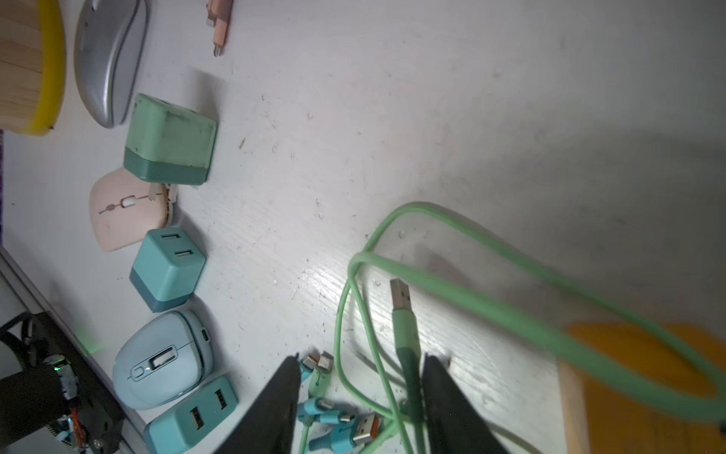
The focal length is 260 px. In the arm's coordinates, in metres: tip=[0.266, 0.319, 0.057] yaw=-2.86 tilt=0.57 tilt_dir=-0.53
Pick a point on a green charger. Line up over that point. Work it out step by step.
Green charger: pixel (180, 428)
Spot straight below the gripper: (398, 319)
Offset right in the picture: about -0.133 m
Offset up in the picture: about -0.077 m
Picture right, in the arm's axes = (cos(yaw), sin(yaw)) = (cos(-2.86), sin(-2.86)) = (-0.961, -0.278)
Picture up, in the arm's axes = (-sin(yaw), cos(yaw)) = (0.278, -0.961)
Move = offset right * picture right + offset up * picture up = -0.133 * (-0.961, -0.278) + (-0.077) * (0.278, -0.961) = (0.106, 0.111) m
New position = tip + move = (0.266, 0.319) + (0.106, 0.111) = (0.372, 0.430) m
Distance to move = sqrt(0.106^2 + 0.111^2) = 0.153 m
Lined up before the move (within 0.02 m)? 0.153 >= 0.02, so no
